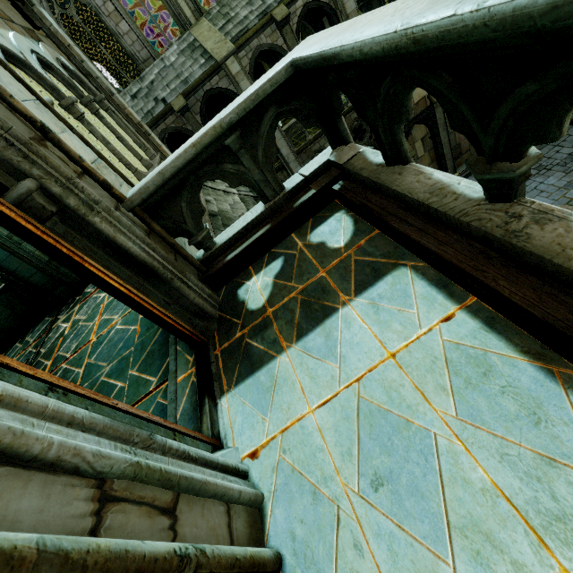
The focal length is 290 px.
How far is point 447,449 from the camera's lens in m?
1.32

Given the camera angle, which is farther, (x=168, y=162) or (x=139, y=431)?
(x=168, y=162)

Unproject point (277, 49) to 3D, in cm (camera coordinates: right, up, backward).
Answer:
(-41, 1143, -1383)

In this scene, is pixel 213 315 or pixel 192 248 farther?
pixel 192 248

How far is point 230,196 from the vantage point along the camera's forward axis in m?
6.93

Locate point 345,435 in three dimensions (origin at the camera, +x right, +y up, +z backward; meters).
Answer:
(0.33, -0.83, -1.60)

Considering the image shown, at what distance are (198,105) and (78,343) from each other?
43.9ft

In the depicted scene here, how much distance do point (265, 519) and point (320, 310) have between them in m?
1.35

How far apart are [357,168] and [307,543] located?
2717 mm

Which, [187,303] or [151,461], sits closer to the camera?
[151,461]

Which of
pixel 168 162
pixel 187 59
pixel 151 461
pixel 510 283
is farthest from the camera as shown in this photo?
pixel 187 59

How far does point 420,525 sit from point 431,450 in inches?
11.8

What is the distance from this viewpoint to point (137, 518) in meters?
1.04

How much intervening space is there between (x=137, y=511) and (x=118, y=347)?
376 cm

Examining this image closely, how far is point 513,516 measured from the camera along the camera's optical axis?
109cm

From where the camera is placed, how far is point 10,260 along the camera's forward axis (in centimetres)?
641

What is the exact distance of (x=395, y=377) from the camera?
1647 millimetres

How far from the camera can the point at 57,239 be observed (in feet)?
6.34

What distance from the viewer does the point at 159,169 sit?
2660 mm

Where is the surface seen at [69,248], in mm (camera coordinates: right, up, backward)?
(-1497, 262, -1976)

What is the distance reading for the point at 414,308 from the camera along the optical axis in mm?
1847

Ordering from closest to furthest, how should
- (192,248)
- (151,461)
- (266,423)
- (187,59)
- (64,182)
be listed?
(151,461) < (266,423) < (64,182) < (192,248) < (187,59)

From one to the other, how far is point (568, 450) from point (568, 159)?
76.0 ft
